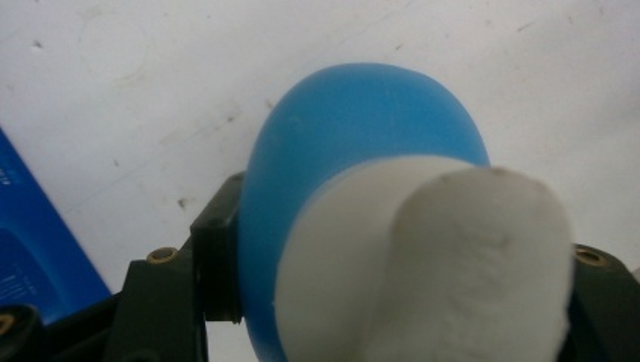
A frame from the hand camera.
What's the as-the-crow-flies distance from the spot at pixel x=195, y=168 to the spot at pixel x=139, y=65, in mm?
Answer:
About 87 millimeters
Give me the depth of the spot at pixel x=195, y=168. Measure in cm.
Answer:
About 25.4 centimeters
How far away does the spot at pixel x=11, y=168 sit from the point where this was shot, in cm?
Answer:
About 22.9 centimeters
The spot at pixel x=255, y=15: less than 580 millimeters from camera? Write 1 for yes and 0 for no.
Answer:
1
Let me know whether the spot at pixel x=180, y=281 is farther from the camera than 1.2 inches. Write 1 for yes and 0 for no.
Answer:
1
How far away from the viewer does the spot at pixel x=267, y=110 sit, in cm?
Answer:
About 25.5 centimeters
